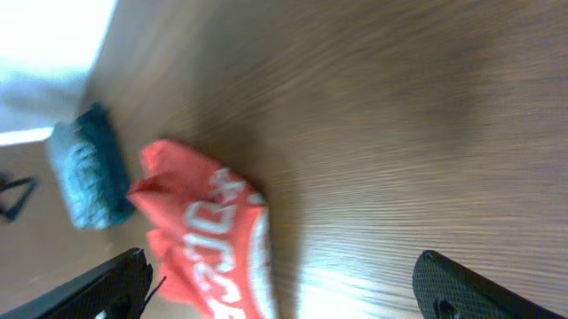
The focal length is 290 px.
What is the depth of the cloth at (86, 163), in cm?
62.0
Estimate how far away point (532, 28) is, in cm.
11.3
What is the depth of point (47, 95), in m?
0.68
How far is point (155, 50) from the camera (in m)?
0.36
